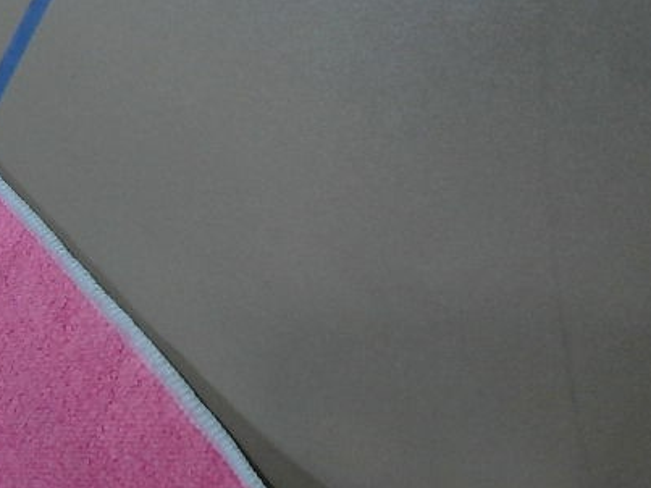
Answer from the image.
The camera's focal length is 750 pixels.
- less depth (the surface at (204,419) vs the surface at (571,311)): The surface at (571,311).
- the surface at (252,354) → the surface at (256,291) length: 1.9 centimeters.
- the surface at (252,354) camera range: 22.0 centimeters.
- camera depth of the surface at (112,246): 25.3 centimeters.
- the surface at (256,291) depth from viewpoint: 22.2 centimeters.
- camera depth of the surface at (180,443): 22.4 centimeters.
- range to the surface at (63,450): 24.8 centimeters.
